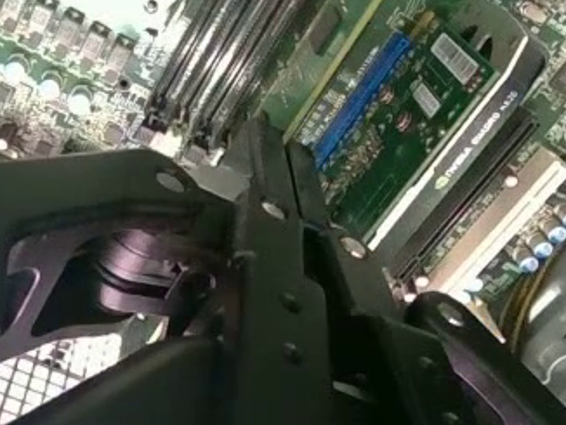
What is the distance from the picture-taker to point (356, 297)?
4.59 inches

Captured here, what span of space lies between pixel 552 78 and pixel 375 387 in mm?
215

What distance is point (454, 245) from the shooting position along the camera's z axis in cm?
31.3

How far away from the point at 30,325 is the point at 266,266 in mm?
36

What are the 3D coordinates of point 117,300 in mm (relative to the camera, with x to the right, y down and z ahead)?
(-27, 14, 111)

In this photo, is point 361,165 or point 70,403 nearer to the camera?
point 70,403

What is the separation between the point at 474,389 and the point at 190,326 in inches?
1.88

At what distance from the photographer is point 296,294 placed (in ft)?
0.33

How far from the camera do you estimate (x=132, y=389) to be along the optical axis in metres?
0.08

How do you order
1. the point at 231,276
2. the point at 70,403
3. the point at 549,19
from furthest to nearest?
1. the point at 549,19
2. the point at 231,276
3. the point at 70,403

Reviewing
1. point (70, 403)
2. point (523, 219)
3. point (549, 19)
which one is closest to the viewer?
point (70, 403)

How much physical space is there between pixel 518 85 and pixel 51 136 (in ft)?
0.57

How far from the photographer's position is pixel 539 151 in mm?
289

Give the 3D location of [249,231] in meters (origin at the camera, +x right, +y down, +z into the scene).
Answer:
(-0.006, 0.003, 0.116)

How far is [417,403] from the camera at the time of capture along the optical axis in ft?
0.29

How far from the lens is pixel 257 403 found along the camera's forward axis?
75 mm

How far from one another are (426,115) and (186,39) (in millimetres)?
93

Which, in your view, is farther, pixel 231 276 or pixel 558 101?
pixel 558 101

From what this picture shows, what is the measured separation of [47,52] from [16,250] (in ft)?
0.61

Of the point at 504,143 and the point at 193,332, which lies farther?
the point at 504,143

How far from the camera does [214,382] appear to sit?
84mm

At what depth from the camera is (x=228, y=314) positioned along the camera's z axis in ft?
0.31

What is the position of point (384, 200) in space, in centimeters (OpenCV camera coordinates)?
(3.1, -0.4, 22.0)
